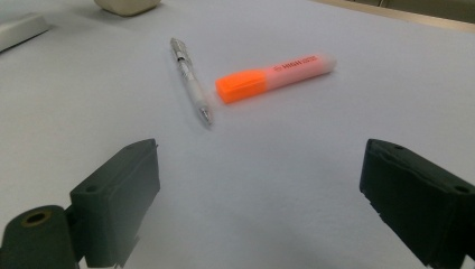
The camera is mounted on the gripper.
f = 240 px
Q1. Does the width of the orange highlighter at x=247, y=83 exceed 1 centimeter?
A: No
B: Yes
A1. B

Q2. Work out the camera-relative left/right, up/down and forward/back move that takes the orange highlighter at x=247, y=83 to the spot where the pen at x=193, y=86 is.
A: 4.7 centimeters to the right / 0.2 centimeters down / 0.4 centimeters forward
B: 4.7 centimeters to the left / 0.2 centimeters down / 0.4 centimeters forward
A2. B

